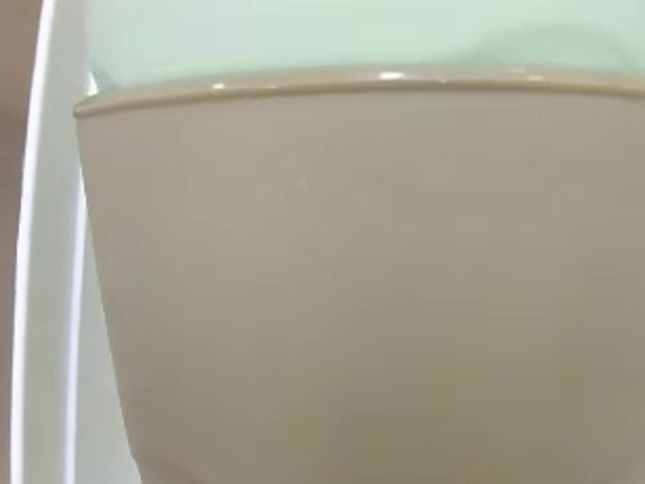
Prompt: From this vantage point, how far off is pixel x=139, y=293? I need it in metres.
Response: 0.07 m

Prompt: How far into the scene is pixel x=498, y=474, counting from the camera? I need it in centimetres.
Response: 7 cm

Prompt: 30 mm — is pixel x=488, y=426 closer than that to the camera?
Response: no

